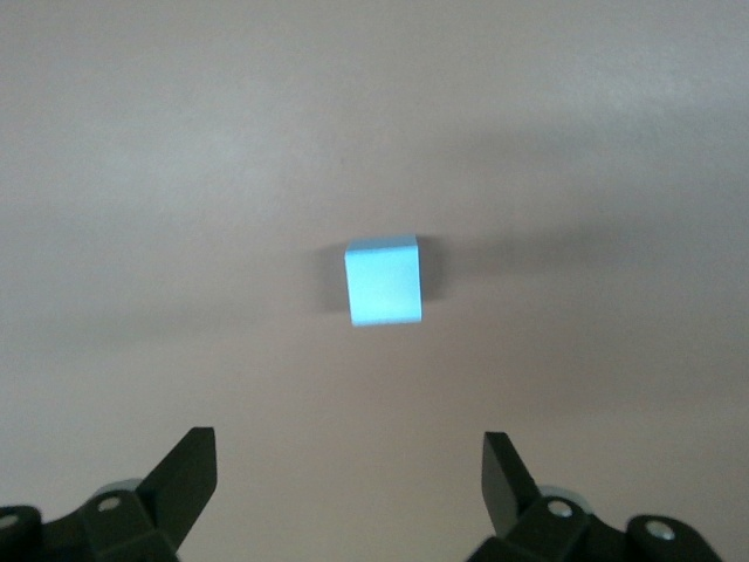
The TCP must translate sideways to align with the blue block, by 1.4cm to the right.
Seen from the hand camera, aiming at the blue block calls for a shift up.
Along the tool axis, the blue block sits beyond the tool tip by 20.8cm.
